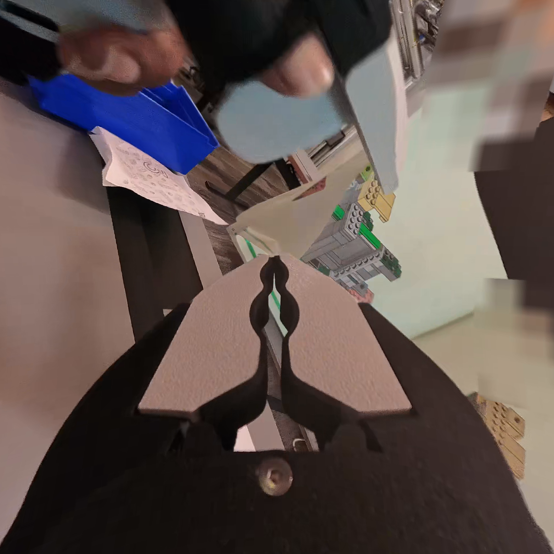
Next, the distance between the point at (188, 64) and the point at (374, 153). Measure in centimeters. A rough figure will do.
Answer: 500 cm.
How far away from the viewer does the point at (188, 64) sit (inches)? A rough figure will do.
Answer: 156 in.
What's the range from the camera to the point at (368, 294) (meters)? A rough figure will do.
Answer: 0.23 m.
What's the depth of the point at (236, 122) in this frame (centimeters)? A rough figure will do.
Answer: 9 cm.
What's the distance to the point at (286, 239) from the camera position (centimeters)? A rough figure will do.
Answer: 27 cm.
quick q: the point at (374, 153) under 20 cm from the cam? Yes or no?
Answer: Yes.
